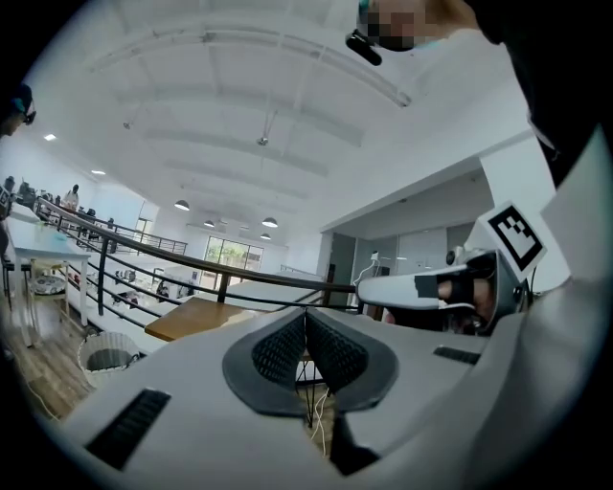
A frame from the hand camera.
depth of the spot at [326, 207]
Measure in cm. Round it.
347 cm.
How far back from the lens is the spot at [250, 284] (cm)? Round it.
235 cm.
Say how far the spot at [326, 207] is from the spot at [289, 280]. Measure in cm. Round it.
261 cm.
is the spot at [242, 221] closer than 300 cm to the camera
Nope.
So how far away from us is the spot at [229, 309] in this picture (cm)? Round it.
91 cm.
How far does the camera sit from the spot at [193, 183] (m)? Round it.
4.61 m.
